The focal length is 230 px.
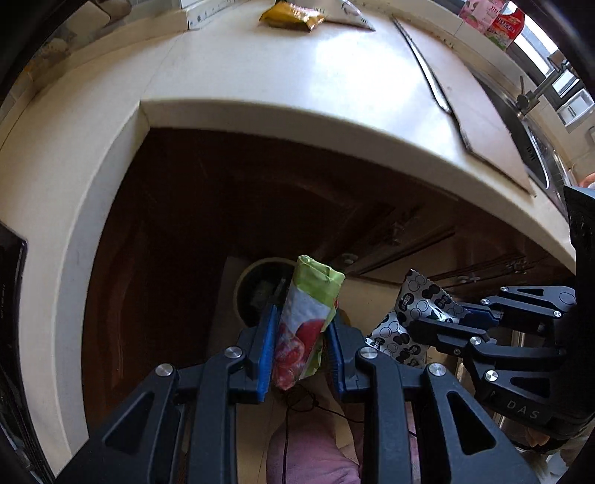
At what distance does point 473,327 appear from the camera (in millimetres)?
101

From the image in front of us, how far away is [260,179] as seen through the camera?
28.7 centimetres

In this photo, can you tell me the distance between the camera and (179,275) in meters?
0.414

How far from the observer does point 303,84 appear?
0.531 feet

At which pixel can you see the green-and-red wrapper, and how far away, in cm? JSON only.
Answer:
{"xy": [306, 312], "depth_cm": 9.5}

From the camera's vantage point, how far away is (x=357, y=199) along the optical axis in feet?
0.916

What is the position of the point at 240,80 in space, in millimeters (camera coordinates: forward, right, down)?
(157, -49, -152)

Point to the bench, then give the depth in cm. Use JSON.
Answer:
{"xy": [297, 70], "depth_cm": 16.8}

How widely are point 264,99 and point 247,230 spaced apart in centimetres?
38.4

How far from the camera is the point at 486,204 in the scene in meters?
0.194

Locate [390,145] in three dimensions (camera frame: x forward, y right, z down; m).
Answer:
(0.167, 0.080, -0.090)

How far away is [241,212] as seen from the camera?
420mm

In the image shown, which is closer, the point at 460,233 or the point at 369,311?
the point at 460,233

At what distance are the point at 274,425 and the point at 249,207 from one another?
2.758ft

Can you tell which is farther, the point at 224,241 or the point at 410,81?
the point at 224,241

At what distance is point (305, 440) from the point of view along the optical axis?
1.209ft

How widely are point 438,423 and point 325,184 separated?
0.845 ft

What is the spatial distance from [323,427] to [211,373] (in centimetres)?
56.3

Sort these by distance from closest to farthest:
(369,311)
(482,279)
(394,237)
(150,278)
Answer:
(150,278)
(394,237)
(482,279)
(369,311)
